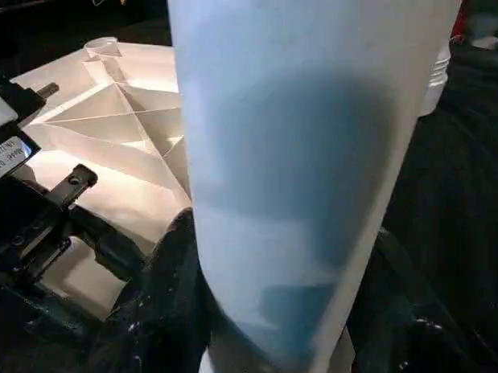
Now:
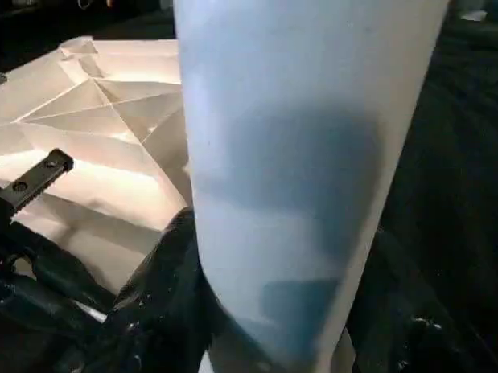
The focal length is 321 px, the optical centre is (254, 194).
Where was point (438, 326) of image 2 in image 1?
on the gripper
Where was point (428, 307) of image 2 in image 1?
on the gripper
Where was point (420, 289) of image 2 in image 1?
on the gripper
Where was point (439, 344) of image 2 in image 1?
on the gripper
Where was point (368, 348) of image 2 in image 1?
on the gripper
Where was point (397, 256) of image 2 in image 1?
on the gripper
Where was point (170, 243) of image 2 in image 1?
on the gripper
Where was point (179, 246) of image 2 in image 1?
on the gripper
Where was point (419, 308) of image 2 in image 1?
on the gripper
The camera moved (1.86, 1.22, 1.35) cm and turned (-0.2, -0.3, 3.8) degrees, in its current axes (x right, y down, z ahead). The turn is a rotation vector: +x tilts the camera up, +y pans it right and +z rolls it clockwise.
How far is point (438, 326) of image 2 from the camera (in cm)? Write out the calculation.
Match in image 1: it moves with the camera, so can't triangulate
Depth by eye ≈ 5.7 cm
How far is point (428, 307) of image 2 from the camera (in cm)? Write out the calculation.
Match in image 1: it moves with the camera, so can't triangulate
Depth by eye ≈ 6.1 cm
